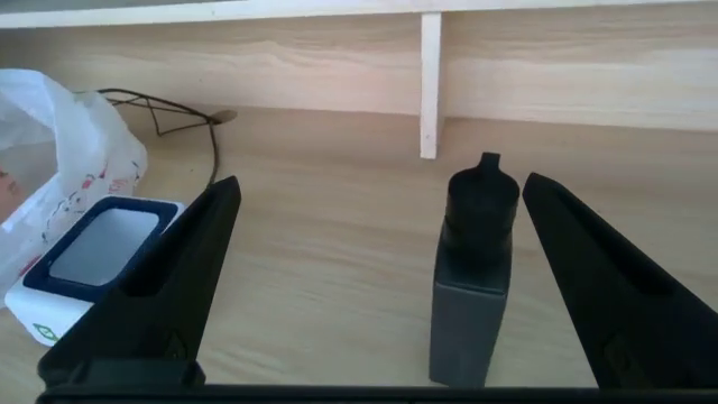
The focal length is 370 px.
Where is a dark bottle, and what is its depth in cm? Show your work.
Position in the image: (472, 269)
Opposite edges: (436, 266), (509, 273)
Size in the image = √((509 - 436)² + (273 - 266)²) = 73 px
Real size ≈ 3.2 cm
Depth = focal length · real size / size in the image = 370 · 3.2 / 73 = 16.2 cm
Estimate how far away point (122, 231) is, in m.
0.283
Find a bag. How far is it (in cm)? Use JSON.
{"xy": [73, 156], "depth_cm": 36.7}
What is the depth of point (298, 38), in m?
0.477
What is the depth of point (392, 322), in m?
0.267
